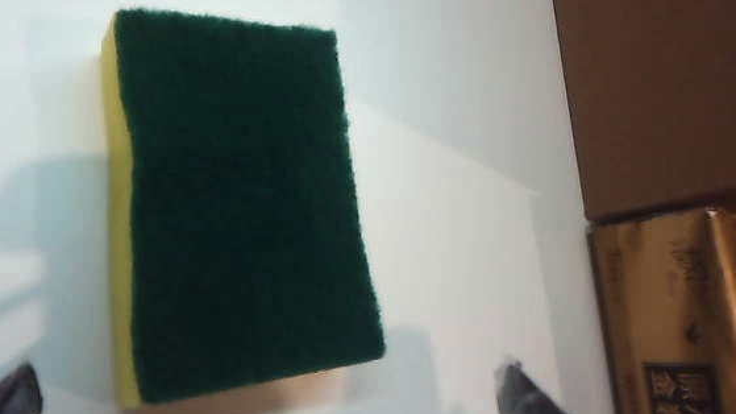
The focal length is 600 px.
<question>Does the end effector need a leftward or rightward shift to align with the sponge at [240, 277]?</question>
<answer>left</answer>
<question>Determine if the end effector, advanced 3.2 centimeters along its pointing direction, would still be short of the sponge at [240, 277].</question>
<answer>yes</answer>
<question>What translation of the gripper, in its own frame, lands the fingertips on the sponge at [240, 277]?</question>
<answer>left by 1.4 centimeters; down by 2.7 centimeters; forward by 5.6 centimeters</answer>
